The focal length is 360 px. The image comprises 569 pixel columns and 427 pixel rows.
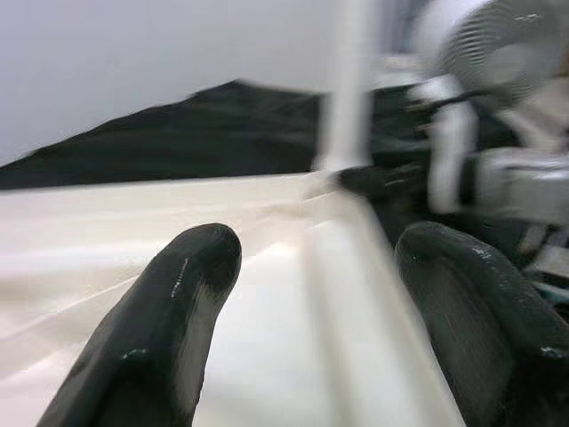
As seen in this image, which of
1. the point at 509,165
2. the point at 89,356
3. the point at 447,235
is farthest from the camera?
the point at 509,165

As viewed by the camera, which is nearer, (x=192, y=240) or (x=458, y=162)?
(x=192, y=240)

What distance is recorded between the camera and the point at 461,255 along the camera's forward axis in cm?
7.2

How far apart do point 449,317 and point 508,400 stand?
19 millimetres

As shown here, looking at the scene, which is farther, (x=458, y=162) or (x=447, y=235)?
(x=458, y=162)

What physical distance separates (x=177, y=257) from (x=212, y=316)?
1.7 cm

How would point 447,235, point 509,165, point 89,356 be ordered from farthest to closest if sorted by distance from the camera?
1. point 509,165
2. point 447,235
3. point 89,356

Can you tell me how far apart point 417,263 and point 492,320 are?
2.9 cm

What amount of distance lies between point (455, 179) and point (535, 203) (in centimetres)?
5.9

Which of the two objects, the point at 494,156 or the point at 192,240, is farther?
the point at 494,156

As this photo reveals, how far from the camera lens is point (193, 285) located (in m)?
0.068

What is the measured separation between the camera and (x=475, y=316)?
6.6cm

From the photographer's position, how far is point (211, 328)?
3.18 inches

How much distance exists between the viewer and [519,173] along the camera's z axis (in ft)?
0.893

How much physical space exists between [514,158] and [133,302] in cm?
30.0

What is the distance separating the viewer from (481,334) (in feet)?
0.210

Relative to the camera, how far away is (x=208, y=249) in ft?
0.264

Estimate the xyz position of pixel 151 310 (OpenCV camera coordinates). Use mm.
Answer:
(-23, 16, 60)

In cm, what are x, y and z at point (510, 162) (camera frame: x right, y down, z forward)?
(17.2, -3.9, 27.6)

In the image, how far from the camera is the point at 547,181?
265 millimetres

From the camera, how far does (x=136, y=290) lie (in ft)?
0.212

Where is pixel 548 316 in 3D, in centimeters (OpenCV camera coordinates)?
(4.3, 1.7, 5.9)
